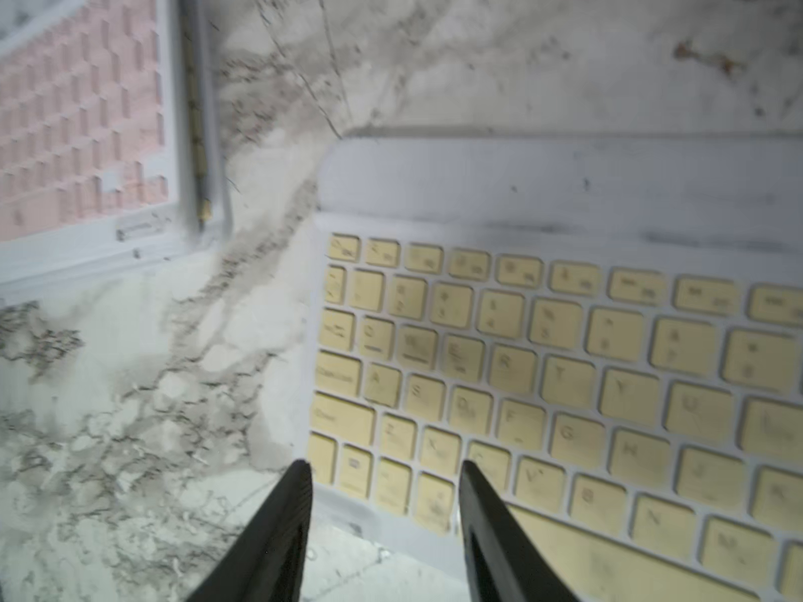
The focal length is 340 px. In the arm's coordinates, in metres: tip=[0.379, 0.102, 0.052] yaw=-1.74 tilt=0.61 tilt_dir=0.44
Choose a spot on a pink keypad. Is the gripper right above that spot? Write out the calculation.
Pink keypad: pixel (53, 118)
Where the gripper would land: (423, 434)
Offset right in the picture ≈ -0.187 m
Offset up in the picture ≈ 0.134 m
Picture right, in the arm's axes = (cos(yaw), sin(yaw)) = (cos(-1.74), sin(-1.74)) = (-0.168, -0.986)
Picture up, in the arm's axes = (-sin(yaw), cos(yaw)) = (0.986, -0.168)
Move = offset right * picture right + offset up * picture up = -0.187 * (-0.168, -0.986) + 0.134 * (0.986, -0.168) = (0.164, 0.162) m
Goal = tip + move = (0.379, 0.102) + (0.164, 0.162) = (0.543, 0.264) m
Length of the move = sqrt(0.164^2 + 0.162^2) = 0.231 m
Lined up (within 0.02 m)? 0.231 >= 0.02, so no
